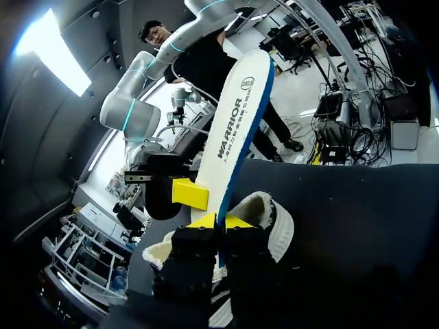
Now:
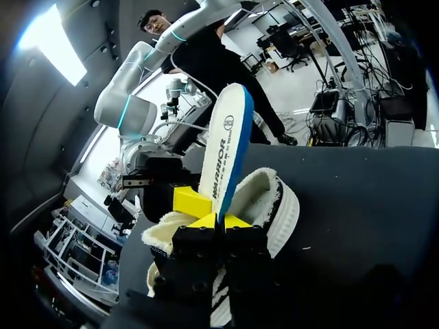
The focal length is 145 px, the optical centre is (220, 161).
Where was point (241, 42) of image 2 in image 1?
[243, 46]
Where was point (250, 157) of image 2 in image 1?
[251, 174]
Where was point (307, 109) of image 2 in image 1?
[313, 111]
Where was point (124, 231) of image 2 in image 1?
[133, 238]
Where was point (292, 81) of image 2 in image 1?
[296, 83]
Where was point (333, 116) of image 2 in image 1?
[337, 119]
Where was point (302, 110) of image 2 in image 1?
[307, 113]
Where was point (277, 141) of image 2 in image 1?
[283, 146]
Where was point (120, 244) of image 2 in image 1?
[129, 250]
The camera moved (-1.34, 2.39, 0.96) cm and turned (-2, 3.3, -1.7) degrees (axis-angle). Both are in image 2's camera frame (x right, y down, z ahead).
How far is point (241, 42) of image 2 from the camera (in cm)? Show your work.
Match in image 1: (243, 46)
Lens distortion: too large to triangulate
Depth ≈ 404.3 cm
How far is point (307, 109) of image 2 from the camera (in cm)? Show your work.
Match in image 1: (313, 111)
Lens distortion: too large to triangulate
Depth ≈ 145.4 cm
